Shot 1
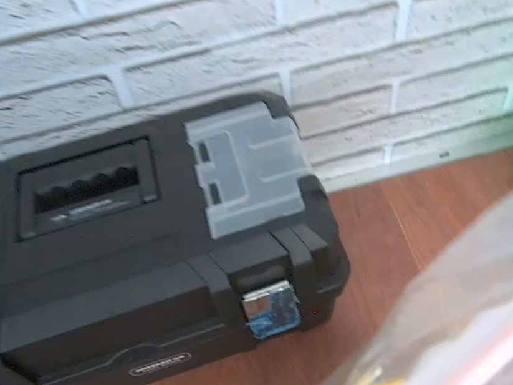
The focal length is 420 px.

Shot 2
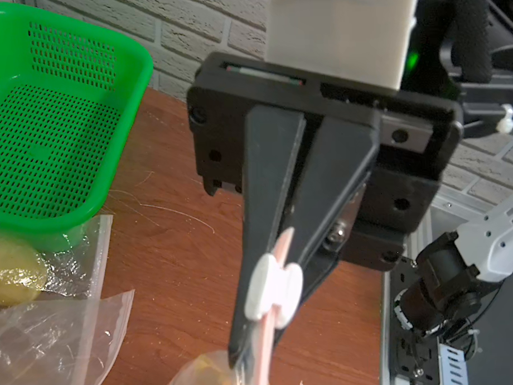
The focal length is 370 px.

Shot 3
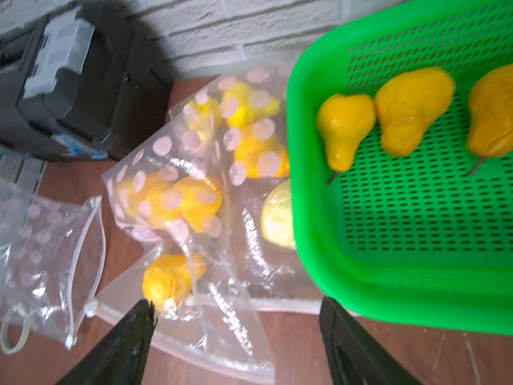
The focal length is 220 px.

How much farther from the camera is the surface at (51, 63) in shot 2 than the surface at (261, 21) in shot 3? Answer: 31.3 cm
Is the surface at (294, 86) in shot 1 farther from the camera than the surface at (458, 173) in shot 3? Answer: yep
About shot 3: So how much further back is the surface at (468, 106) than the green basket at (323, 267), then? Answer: approx. 7.6 cm
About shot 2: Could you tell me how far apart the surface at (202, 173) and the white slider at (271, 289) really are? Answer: approx. 8.4 cm
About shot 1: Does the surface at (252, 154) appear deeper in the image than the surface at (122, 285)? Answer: yep
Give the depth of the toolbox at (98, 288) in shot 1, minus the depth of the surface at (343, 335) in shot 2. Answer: -14.1 cm
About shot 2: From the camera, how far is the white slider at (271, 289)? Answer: approx. 9.8 cm
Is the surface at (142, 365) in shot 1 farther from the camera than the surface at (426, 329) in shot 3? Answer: yep
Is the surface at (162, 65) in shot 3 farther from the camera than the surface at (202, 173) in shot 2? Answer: yep
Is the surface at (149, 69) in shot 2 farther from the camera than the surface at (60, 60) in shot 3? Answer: yep
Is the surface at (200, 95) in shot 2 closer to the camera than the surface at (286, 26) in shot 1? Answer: yep
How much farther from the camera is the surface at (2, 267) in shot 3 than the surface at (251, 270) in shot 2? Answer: 27.2 cm
